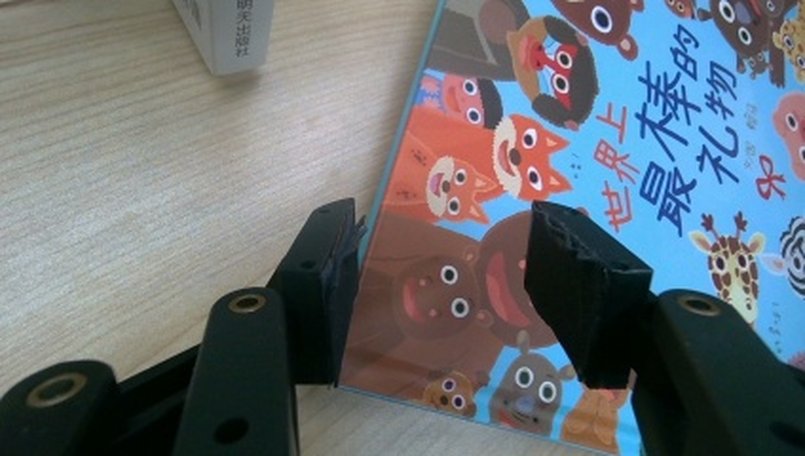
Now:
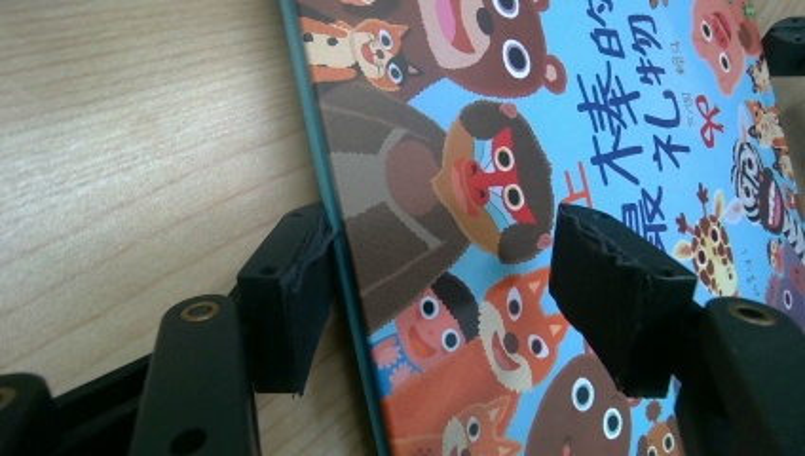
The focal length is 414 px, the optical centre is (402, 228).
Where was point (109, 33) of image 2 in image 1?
[313, 114]
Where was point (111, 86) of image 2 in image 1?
[317, 150]
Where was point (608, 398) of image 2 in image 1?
hidden
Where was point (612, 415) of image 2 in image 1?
hidden
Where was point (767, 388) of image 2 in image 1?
on the gripper
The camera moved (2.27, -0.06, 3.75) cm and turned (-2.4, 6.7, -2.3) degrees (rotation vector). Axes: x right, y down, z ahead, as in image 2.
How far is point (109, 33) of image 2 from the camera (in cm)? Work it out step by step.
In image 1: (313, 114)
Lens distortion: small
Corrected for the turn = (313, 114) rotated by (2.4, -6.7, 2.3) degrees = (265, 86)
Disparity in x = 265 - 109 = 156 px
Pixels from centre = 265 - 402 = -137 px
Depth = (focal length * move right - pixels from centre * move ahead) / disparity = (414 * 2.27 - (-137) * 3.75) / 156 = (939.78 - (-513.75)) / 156 = 1453.53 / 156 = 9.3 cm
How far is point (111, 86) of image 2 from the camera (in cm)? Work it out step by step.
In image 1: (317, 150)
Lens distortion: small
Corrected for the turn = (317, 150) rotated by (2.4, -6.7, 2.3) degrees = (268, 125)
Disparity in x = 268 - 111 = 157 px
Pixels from centre = 268 - 402 = -134 px
Depth = (focal length * move right - pixels from centre * move ahead) / disparity = (414 * 2.27 - (-134) * 3.75) / 157 = (939.78 - (-502.5)) / 157 = 1442.28 / 157 = 9.2 cm
